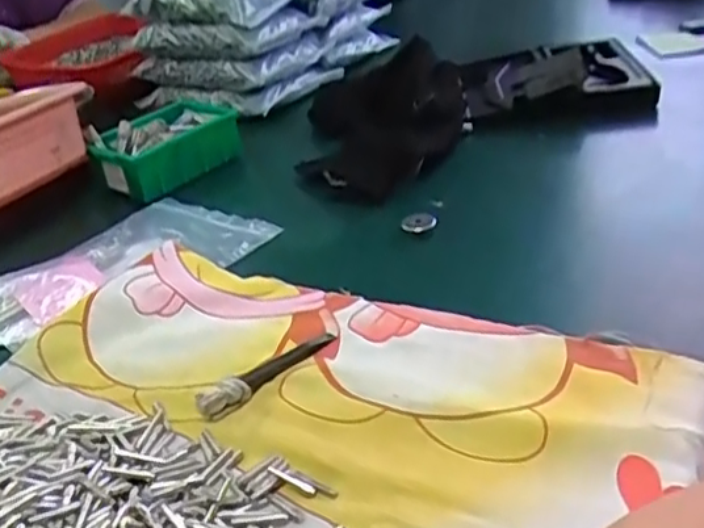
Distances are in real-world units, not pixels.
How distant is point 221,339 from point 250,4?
48.9 centimetres

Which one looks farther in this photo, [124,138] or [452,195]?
[452,195]

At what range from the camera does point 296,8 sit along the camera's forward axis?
3.108 ft

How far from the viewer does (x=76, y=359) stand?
52.6 cm

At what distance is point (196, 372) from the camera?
0.505 m

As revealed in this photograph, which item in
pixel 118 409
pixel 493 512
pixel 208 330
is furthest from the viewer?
pixel 208 330

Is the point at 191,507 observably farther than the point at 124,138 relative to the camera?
No

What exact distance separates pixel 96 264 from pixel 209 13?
0.381m

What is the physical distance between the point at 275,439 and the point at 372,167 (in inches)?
14.30

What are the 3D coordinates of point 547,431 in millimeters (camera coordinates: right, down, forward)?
(105, 90, 406)

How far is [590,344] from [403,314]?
0.414ft

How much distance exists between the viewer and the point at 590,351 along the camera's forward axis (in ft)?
1.527

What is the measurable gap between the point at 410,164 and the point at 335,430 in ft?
1.116

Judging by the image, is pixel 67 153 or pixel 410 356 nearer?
pixel 410 356

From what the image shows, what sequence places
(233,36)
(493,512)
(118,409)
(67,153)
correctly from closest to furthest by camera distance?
(493,512), (118,409), (67,153), (233,36)

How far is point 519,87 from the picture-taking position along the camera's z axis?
2.667 feet

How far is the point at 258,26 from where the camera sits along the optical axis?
862mm

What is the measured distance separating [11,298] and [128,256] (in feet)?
0.328

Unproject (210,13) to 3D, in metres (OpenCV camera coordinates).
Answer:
(-0.164, -0.291, 0.875)

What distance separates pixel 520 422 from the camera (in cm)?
41.7

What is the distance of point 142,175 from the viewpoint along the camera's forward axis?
730 millimetres

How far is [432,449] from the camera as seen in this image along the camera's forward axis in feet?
1.365

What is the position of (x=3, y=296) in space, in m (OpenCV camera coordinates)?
(-0.276, 0.025, 0.595)
